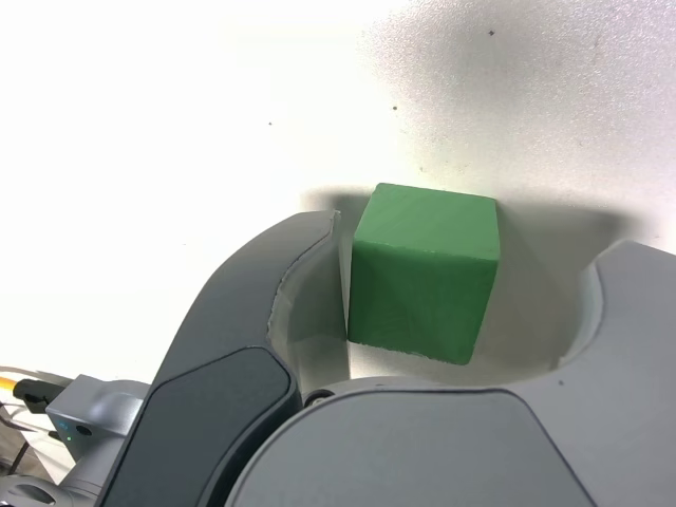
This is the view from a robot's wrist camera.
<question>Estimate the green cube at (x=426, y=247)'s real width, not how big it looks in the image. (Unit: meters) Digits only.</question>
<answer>0.038</answer>
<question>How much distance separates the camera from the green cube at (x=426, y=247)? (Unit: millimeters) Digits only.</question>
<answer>109</answer>
